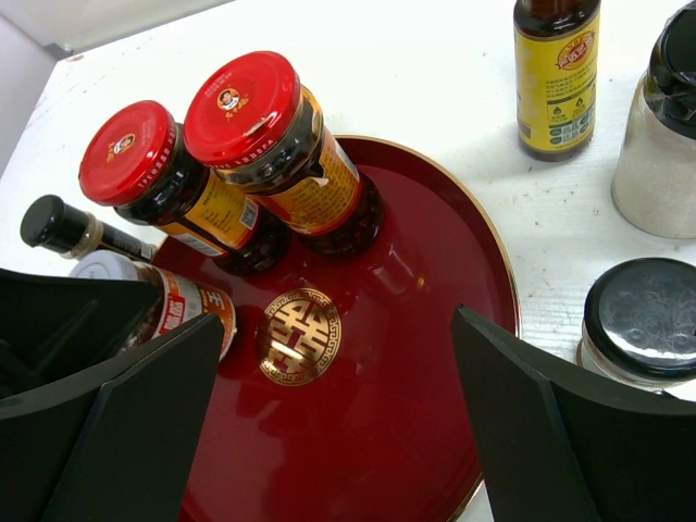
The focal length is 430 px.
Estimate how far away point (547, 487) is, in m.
0.08
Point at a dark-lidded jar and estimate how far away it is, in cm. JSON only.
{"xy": [647, 321], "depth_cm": 13.5}
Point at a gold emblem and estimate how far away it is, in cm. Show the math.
Location: (298, 335)
Edges: (299, 288), (299, 385)
Apparent span = 385 - 288 = 97 px
Real span ≈ 6.9 cm
Depth = focal length · real span / apparent span = 430 · 6.9 / 97 = 30.6 cm
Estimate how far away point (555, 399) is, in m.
0.08
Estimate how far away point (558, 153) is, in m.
0.27
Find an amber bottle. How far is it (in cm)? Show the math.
Location: (555, 76)
Edges: (517, 79), (596, 79)
Apparent span = 596 - 517 = 79 px
Real span ≈ 4.0 cm
Depth = focal length · real span / apparent span = 430 · 4.0 / 79 = 21.8 cm
